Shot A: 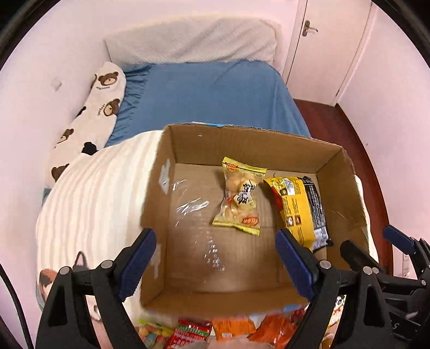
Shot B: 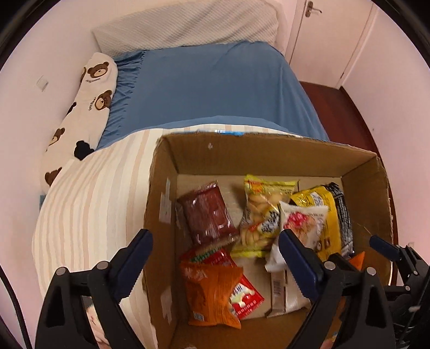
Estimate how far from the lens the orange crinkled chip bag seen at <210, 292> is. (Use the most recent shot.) 0.163 metres
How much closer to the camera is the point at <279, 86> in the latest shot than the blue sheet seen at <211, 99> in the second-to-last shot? 0.163 metres
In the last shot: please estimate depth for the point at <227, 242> 0.213 metres
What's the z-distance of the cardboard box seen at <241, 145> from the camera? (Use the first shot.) 0.272 metres
